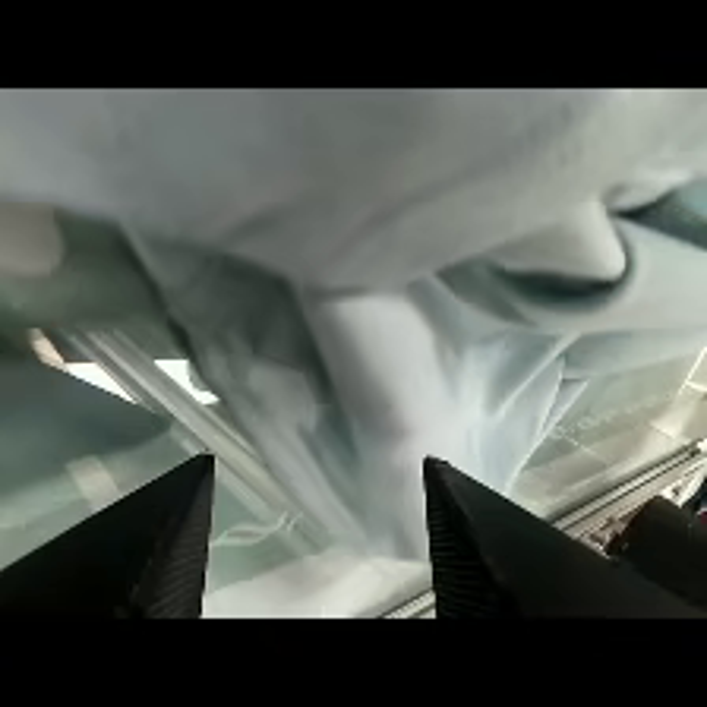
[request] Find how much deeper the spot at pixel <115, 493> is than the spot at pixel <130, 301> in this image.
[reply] 0.9 inches
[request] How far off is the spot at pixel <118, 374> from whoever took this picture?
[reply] 6.2 inches
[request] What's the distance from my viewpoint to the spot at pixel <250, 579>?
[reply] 9.4 inches
